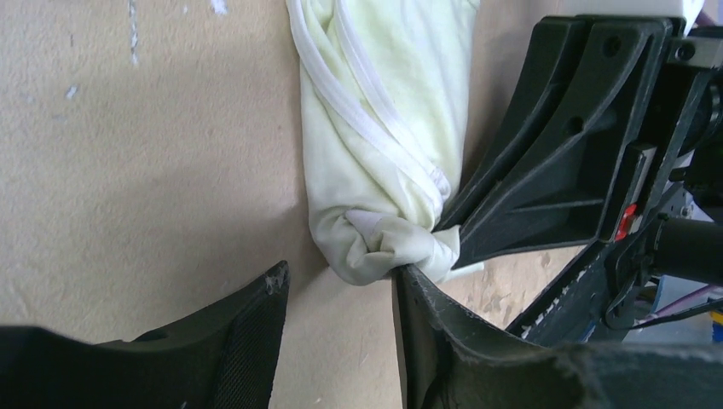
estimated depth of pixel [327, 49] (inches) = 5.7
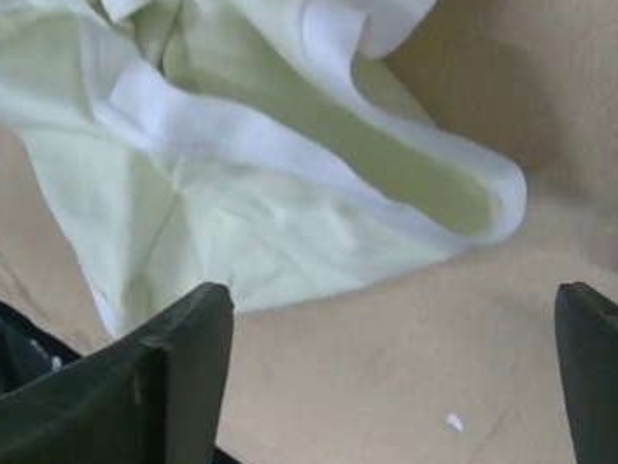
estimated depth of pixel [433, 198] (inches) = 5.5
